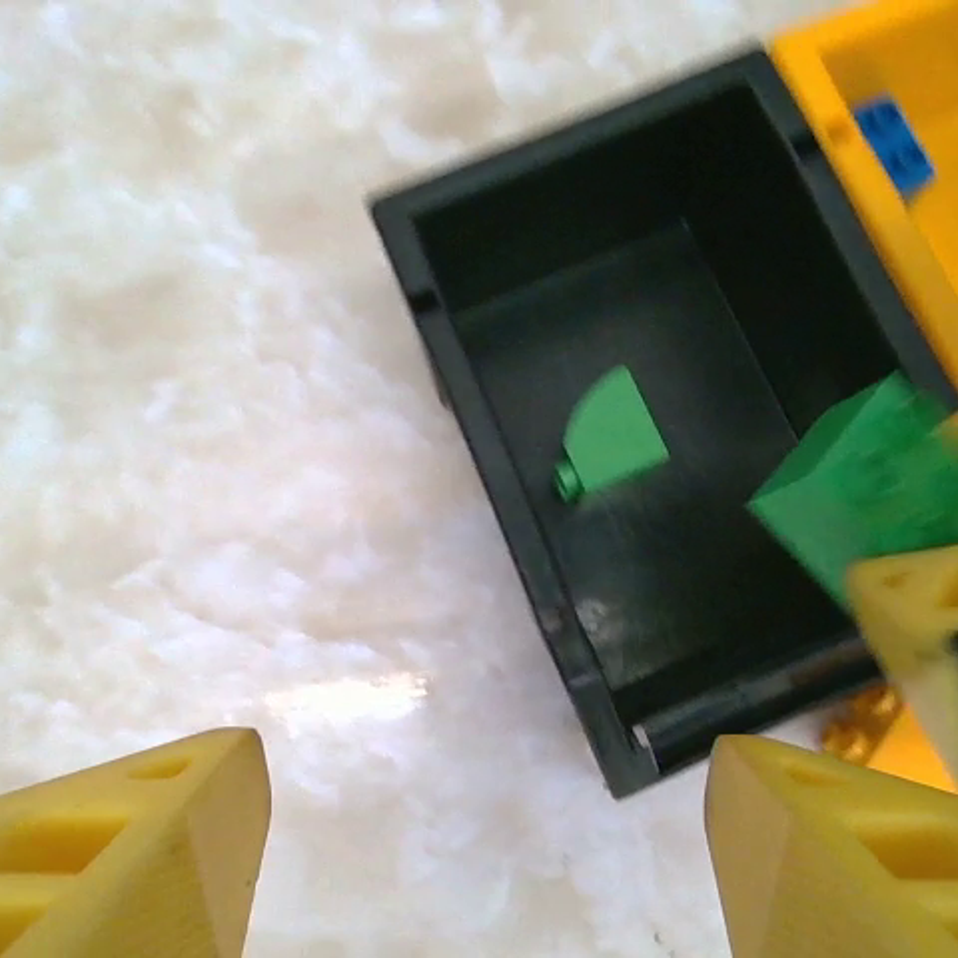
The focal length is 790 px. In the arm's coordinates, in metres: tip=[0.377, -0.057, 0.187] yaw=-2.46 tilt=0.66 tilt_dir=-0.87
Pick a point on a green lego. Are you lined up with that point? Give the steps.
Green lego: at (611, 444)
Where the gripper would land if lowered straight down: (494, 695)
Error right in the picture ~ 0.036 m
Error up in the picture ~ 0.078 m
Picture right, in the arm's axes = (cos(yaw), sin(yaw)) = (cos(-2.46), sin(-2.46)) = (-0.777, -0.630)
Picture up, in the arm's axes = (-sin(yaw), cos(yaw)) = (0.630, -0.777)
Move = error right * picture right + error up * picture up = 0.036 * (-0.777, -0.630) + 0.078 * (0.630, -0.777) = (0.021, -0.083) m
New position = tip + move = (0.377, -0.057) + (0.021, -0.083) = (0.398, -0.140) m
Distance to move = sqrt(0.021**2 + (-0.083)**2) = 0.086 m
Lined up (within 0.02 m)? 0.086 >= 0.02, so no
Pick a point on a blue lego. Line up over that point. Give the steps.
Blue lego: at (883, 120)
Where the gripper would land if lowered straight down: (494, 695)
Error right in the picture ~ 0.124 m
Error up in the picture ~ 0.181 m
Picture right, in the arm's axes = (cos(yaw), sin(yaw)) = (cos(-2.46), sin(-2.46)) = (-0.777, -0.630)
Picture up, in the arm's axes = (-sin(yaw), cos(yaw)) = (0.630, -0.777)
Move = error right * picture right + error up * picture up = 0.124 * (-0.777, -0.630) + 0.181 * (0.630, -0.777) = (0.018, -0.219) m
New position = tip + move = (0.377, -0.057) + (0.018, -0.219) = (0.395, -0.276) m
Distance to move = sqrt(0.018**2 + (-0.219)**2) = 0.220 m
Already lined up (within 0.02 m)? 0.220 >= 0.02, so no
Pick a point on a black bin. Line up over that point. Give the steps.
Black bin: at (675, 238)
Where the gripper would land if lowered straight down: (494, 695)
Error right in the picture ~ 0.066 m
Error up in the picture ~ 0.164 m
Picture right, in the arm's axes = (cos(yaw), sin(yaw)) = (cos(-2.46), sin(-2.46)) = (-0.777, -0.630)
Picture up, in the arm's axes = (-sin(yaw), cos(yaw)) = (0.630, -0.777)
Move = error right * picture right + error up * picture up = 0.066 * (-0.777, -0.630) + 0.164 * (0.630, -0.777) = (0.052, -0.169) m
New position = tip + move = (0.377, -0.057) + (0.052, -0.169) = (0.429, -0.226) m
Distance to move = sqrt(0.052**2 + (-0.169)**2) = 0.177 m
Already lined up (within 0.02 m)? 0.177 >= 0.02, so no
